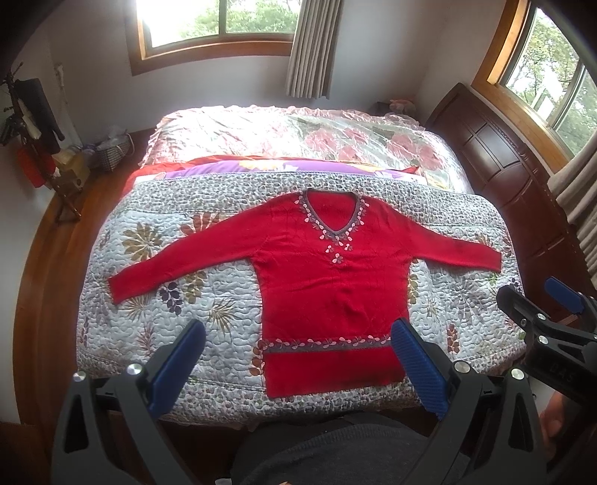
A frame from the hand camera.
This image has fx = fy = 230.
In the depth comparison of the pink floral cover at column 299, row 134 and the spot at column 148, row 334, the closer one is the spot at column 148, row 334.
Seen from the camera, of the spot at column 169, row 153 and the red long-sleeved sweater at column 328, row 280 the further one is the spot at column 169, row 153.
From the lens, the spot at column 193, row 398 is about 446 mm away.
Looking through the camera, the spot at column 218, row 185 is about 690 mm away.
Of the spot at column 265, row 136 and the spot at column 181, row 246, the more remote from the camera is the spot at column 265, row 136.
